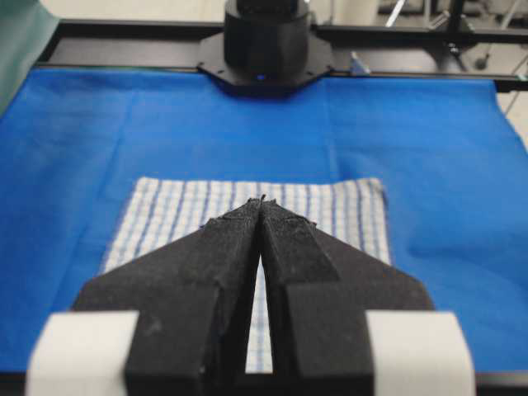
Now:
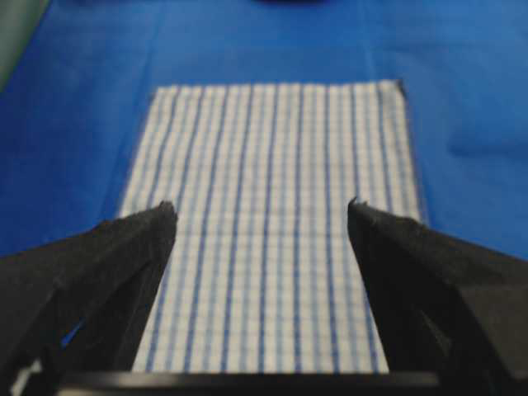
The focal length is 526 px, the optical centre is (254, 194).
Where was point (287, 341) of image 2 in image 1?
out of view
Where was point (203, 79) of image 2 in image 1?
[185, 173]
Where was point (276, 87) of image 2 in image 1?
[258, 183]
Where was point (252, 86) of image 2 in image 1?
[233, 182]
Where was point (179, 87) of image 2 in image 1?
[160, 179]
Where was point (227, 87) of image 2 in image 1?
[208, 182]
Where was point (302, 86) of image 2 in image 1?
[283, 182]
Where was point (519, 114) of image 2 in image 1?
[495, 215]
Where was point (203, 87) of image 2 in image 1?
[184, 181]
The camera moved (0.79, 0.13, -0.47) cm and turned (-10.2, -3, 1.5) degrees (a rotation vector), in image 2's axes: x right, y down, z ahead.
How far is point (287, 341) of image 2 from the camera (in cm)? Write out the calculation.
In image 1: out of view, so can't triangulate
Estimated depth ≈ 35.9 cm
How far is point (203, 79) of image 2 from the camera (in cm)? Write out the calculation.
In image 1: (185, 173)
Lens distortion: small
With the camera's turn undone = (185, 173) rotated by (10.2, 3, -1.5) degrees = (210, 79)
Disparity in x = 210 - 203 = 7 px, too small to triangulate
Estimated depth ≈ 55.8 cm
